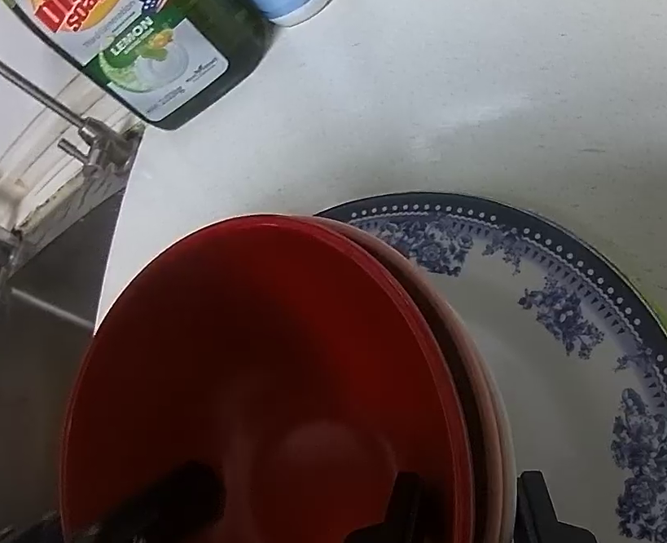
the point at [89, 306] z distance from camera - 62cm
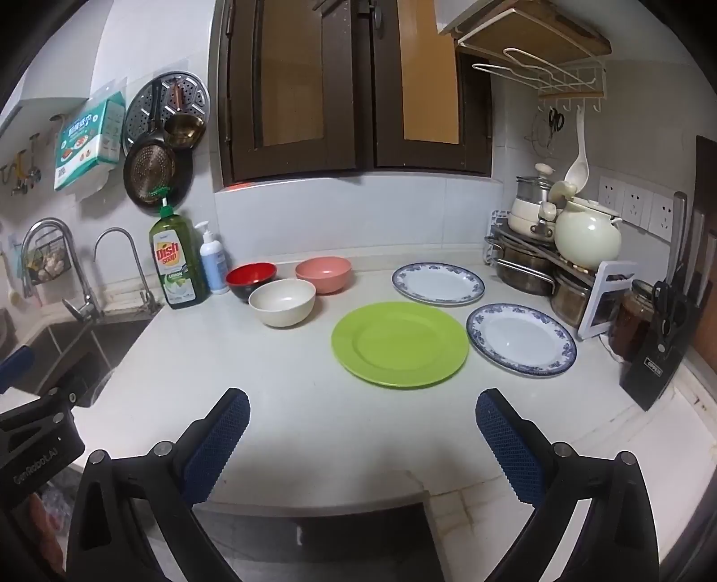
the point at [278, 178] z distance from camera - 60cm
